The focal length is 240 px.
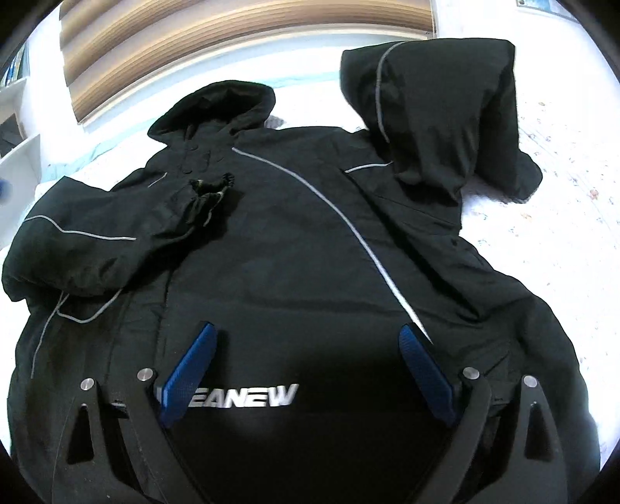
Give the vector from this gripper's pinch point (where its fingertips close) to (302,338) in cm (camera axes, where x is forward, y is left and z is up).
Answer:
(-1.3, 0.5, -0.4)

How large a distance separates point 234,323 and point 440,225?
0.14 m

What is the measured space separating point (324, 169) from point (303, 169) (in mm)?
24

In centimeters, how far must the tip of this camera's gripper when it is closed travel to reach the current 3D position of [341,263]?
4.6

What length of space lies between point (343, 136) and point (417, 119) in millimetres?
162

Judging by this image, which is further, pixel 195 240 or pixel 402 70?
pixel 195 240

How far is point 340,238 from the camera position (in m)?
0.17

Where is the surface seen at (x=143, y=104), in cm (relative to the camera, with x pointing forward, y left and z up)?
(56.7, 60.2, 55.3)

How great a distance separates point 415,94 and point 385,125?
40 mm

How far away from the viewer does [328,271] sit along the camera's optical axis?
15.1cm

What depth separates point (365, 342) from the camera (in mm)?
112

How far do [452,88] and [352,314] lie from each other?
6.12 inches

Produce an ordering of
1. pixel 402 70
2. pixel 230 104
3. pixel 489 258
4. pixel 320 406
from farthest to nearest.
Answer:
1. pixel 230 104
2. pixel 489 258
3. pixel 402 70
4. pixel 320 406

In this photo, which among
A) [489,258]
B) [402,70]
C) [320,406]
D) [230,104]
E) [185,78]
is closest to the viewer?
[320,406]

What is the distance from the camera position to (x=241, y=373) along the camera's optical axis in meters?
0.10

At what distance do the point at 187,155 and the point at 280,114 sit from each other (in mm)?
211

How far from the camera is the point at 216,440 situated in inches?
3.00

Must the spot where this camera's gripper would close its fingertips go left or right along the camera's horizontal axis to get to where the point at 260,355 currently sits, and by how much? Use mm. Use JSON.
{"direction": "left", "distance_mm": 26}

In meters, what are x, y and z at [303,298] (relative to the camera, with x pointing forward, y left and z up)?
(0.136, 0.004, -0.023)

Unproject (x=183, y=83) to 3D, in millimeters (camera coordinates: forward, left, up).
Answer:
(558, 431, 590)

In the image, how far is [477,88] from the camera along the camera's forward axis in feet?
0.31

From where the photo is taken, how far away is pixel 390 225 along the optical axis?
6.58 inches

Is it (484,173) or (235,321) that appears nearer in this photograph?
(235,321)

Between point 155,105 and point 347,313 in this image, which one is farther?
point 155,105

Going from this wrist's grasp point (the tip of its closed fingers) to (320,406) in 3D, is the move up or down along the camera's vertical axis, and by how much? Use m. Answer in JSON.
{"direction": "down", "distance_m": 0.029}

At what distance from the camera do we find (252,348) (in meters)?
0.11
